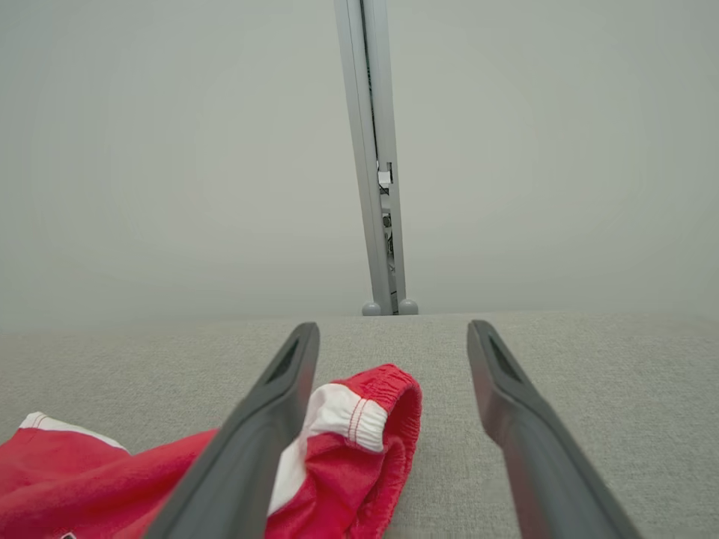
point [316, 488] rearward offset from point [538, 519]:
12.7 cm.
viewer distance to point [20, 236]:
81.1 cm.
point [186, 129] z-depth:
67.2 cm.
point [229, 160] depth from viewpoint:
68.0 cm.
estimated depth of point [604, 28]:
51.4 cm.
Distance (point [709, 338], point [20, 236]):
116.8 cm.
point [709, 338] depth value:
33.0 cm.
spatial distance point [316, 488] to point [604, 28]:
67.2 cm.
